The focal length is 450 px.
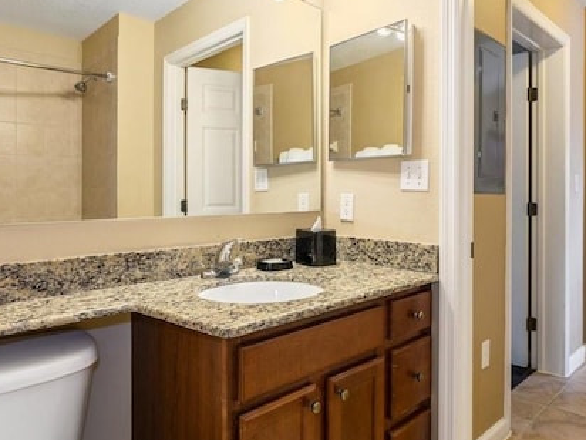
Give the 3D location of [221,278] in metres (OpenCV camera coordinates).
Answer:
(-0.25, 0.20, 1.56)

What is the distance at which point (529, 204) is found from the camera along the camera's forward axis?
291cm

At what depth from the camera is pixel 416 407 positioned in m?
1.61

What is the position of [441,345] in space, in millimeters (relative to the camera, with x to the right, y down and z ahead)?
(532, 447, 1665)

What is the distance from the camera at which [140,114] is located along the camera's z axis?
149 cm

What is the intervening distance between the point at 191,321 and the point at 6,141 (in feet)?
2.45

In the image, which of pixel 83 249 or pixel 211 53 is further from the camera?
pixel 211 53

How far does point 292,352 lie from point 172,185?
2.52ft

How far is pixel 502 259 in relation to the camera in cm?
216

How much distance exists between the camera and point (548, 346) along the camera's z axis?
292cm

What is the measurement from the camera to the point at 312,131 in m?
2.03

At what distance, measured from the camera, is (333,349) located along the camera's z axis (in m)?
1.26

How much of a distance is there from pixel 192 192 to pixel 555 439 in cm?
203

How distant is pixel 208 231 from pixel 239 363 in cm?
74

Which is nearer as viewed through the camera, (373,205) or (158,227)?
(158,227)

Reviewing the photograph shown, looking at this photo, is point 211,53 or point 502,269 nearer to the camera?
point 211,53

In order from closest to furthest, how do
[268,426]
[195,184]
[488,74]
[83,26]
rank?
[268,426], [83,26], [195,184], [488,74]

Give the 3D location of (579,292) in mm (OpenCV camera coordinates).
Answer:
(1874, 469, 3043)

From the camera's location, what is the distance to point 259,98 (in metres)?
1.88

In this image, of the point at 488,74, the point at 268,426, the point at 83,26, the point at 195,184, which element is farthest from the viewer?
the point at 488,74

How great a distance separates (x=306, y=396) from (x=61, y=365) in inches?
23.7

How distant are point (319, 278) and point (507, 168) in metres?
1.18

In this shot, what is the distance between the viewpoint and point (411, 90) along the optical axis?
167 centimetres
